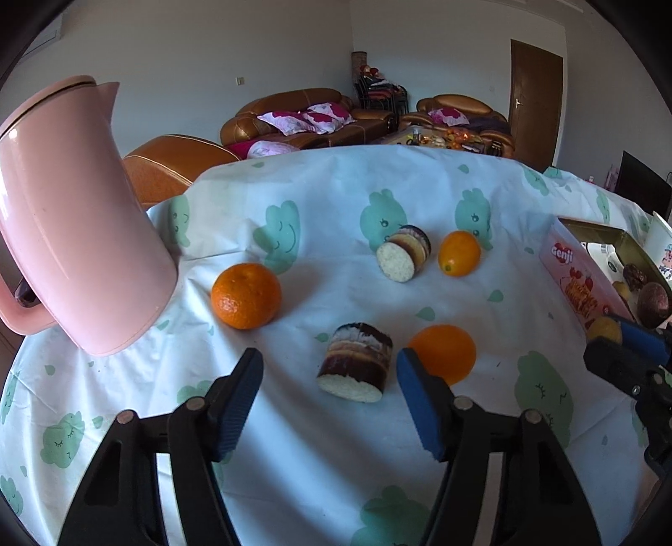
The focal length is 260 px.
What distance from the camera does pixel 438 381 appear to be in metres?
0.09

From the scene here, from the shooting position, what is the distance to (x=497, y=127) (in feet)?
7.54

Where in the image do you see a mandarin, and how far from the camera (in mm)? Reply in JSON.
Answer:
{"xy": [246, 296], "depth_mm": 150}

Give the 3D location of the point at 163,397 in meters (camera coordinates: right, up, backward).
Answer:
(-0.103, -0.069, -0.126)

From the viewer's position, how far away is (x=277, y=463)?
102 millimetres

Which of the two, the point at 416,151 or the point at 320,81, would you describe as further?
the point at 320,81

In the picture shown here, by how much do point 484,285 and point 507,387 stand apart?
86mm

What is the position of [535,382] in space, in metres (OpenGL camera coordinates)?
(0.130, -0.060, -0.114)

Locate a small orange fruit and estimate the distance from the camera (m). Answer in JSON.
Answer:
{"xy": [459, 254], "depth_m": 0.172}

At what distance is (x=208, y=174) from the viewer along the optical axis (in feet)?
0.73

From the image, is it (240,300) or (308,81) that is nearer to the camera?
(240,300)

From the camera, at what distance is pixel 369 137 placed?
2.49 m

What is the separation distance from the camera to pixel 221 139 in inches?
79.13

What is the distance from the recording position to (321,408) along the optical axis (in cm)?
12.5

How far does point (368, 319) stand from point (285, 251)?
0.320 ft

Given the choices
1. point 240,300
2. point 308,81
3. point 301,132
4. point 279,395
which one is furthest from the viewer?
point 308,81

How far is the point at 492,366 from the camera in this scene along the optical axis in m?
0.13

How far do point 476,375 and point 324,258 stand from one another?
0.15 metres

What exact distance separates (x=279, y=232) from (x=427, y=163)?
0.525 feet

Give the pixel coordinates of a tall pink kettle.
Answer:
(76, 219)
